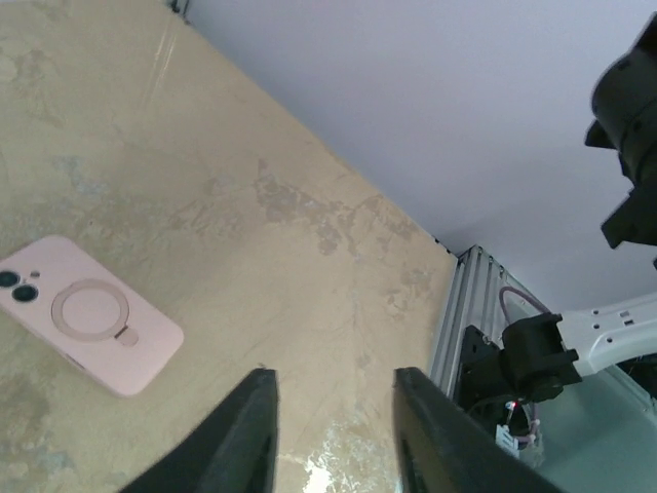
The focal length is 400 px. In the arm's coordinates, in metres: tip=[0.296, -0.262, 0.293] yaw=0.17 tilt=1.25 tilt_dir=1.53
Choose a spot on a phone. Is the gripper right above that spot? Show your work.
Phone: pixel (58, 292)
Where the gripper would land: below the picture
Offset right in the picture ≈ -0.104 m
Offset up in the picture ≈ 0.154 m
Picture right, in the arm's axes = (cos(yaw), sin(yaw)) = (cos(0.17), sin(0.17)) = (0.986, 0.169)
Picture up, in the arm's axes = (-sin(yaw), cos(yaw)) = (-0.169, 0.986)
Move = offset right * picture right + offset up * picture up = -0.104 * (0.986, 0.169) + 0.154 * (-0.169, 0.986) = (-0.129, 0.134) m
New position = tip + move = (0.296, -0.262) + (-0.129, 0.134) = (0.167, -0.128) m
Length of the move = sqrt((-0.129)^2 + 0.134^2) = 0.186 m
Lined up (within 0.02 m)? 0.186 >= 0.02, so no
